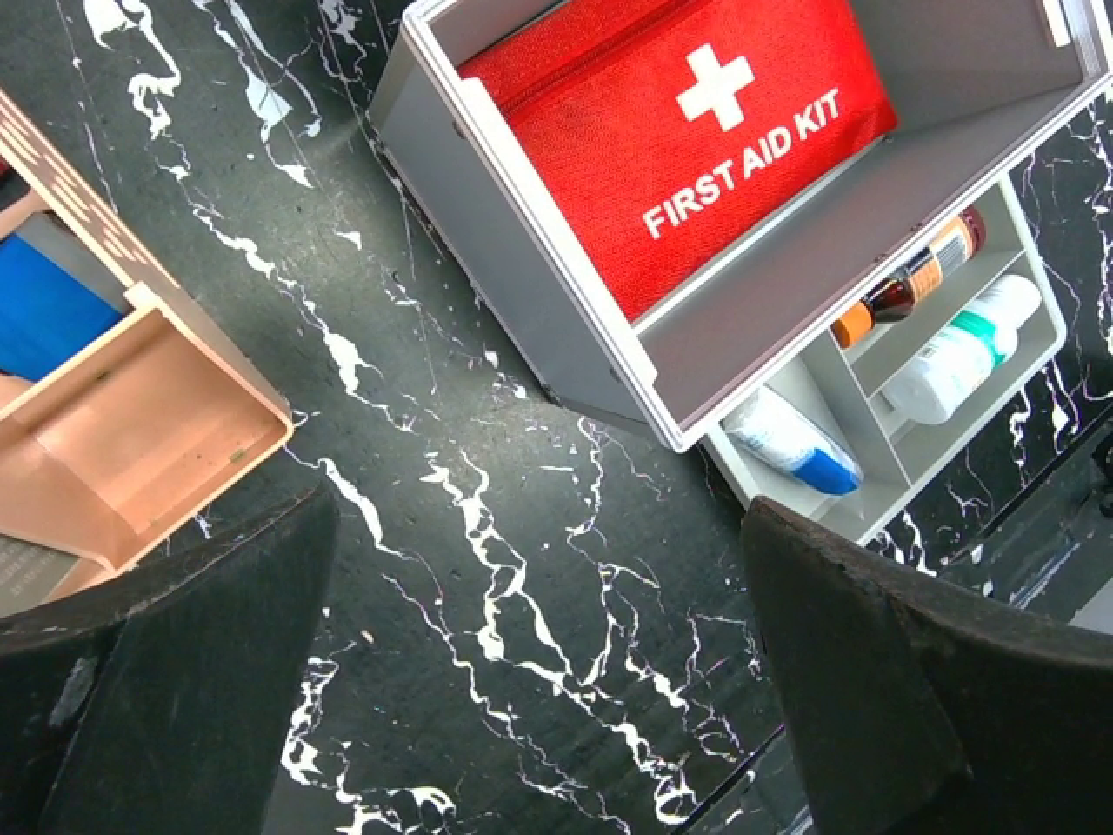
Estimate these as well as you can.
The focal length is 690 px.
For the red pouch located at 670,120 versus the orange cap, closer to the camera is the red pouch.
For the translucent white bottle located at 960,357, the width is 3.6 cm.
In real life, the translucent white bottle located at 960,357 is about 10.7 cm long.
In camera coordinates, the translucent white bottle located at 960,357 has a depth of 37.6 cm.
